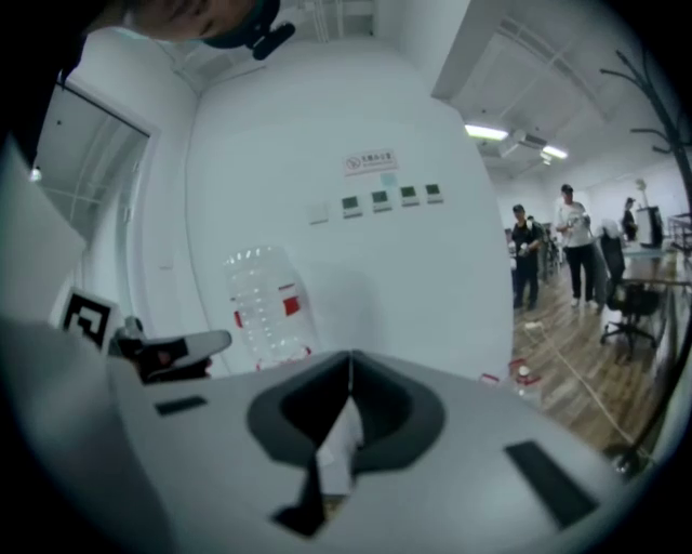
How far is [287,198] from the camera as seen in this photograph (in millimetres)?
688

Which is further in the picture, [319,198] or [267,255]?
[319,198]

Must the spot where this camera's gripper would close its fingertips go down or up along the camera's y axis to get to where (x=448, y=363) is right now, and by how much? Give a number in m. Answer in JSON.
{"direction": "down", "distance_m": 0.389}

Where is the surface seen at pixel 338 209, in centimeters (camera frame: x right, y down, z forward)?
(-4.3, -28.4, 68.3)

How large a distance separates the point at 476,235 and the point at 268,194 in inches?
40.41

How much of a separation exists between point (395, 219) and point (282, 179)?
56.3cm

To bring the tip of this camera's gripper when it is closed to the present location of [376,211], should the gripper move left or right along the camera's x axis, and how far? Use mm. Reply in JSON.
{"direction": "right", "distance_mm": 129}

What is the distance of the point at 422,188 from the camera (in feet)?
2.20

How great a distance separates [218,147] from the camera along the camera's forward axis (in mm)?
688

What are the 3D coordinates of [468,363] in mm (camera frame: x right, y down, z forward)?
(626, 464, 675)

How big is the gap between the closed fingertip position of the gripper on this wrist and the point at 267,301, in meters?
0.43

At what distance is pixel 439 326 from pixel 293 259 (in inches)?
28.75

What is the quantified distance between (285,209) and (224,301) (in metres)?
0.55

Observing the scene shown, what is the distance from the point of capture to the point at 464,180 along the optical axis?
0.66 m

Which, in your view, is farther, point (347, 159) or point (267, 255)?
point (347, 159)

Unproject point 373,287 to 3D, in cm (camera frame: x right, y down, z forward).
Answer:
(10.5, 5.5, 68.6)

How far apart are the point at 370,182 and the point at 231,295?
0.71 metres

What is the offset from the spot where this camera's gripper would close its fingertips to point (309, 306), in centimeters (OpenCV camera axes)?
(-16.3, 8.9, 58.6)

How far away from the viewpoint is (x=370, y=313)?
0.69 metres

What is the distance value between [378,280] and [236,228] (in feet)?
2.39

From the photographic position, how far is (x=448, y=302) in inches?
26.67

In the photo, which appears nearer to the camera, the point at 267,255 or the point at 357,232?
the point at 267,255

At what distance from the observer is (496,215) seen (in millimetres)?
662

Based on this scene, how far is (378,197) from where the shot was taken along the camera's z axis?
26.62 inches

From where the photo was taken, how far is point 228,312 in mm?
704
